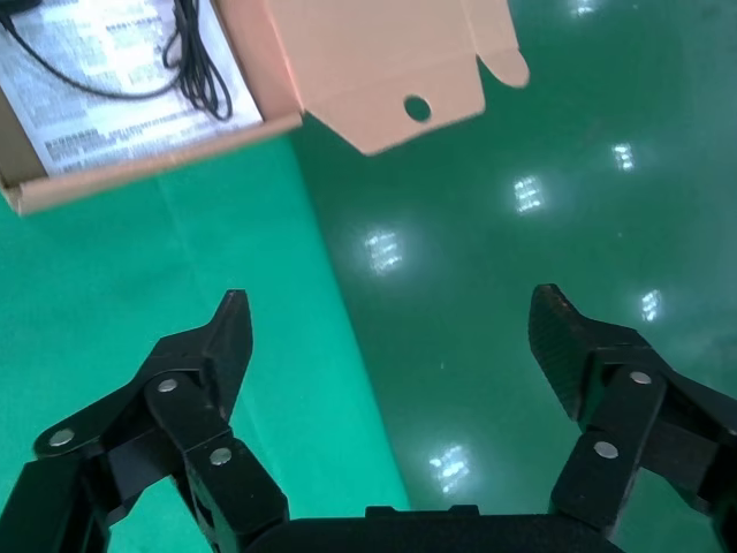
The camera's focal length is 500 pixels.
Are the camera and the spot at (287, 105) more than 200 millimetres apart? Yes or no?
yes
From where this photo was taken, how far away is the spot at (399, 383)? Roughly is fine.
~399 millimetres
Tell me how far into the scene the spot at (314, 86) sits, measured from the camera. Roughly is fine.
~349 millimetres
